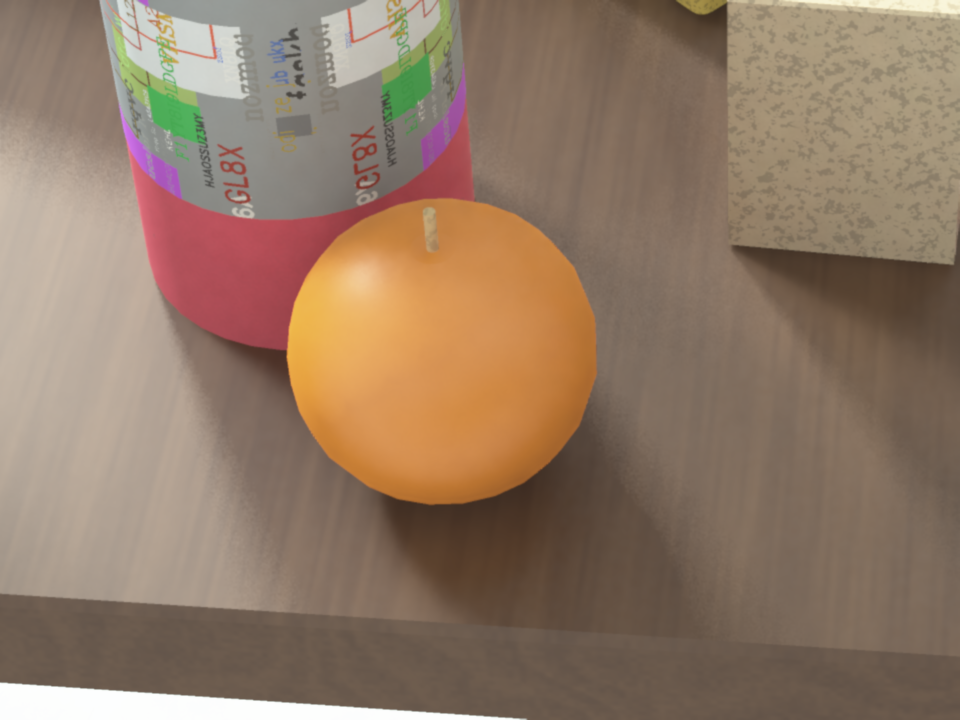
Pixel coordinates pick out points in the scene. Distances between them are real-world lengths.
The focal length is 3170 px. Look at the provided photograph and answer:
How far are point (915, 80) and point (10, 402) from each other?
0.21 meters

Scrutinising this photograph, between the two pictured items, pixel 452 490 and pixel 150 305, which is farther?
pixel 150 305

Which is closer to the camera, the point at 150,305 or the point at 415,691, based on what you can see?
the point at 415,691

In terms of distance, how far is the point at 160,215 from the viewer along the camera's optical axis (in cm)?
69.4

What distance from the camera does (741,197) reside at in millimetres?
707

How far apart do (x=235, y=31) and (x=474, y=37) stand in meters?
0.15

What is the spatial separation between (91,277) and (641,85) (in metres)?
0.14

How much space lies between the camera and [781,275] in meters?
0.71

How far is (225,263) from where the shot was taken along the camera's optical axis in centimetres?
68.9

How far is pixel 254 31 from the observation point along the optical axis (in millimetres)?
638

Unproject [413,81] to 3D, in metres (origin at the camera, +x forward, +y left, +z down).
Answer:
(0.665, 0.014, -0.058)

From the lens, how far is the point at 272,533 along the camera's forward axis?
66.7cm

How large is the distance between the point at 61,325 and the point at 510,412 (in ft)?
0.43

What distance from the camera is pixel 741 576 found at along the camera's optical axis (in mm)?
651

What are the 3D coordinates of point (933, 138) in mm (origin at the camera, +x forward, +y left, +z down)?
(684, -98, -48)

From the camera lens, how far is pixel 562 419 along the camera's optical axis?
644 mm

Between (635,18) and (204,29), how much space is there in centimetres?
16.7

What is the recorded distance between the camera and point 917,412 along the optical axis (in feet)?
2.23

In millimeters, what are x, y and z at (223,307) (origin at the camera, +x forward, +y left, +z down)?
(700, 57, -12)

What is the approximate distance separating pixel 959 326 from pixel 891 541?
0.07 meters
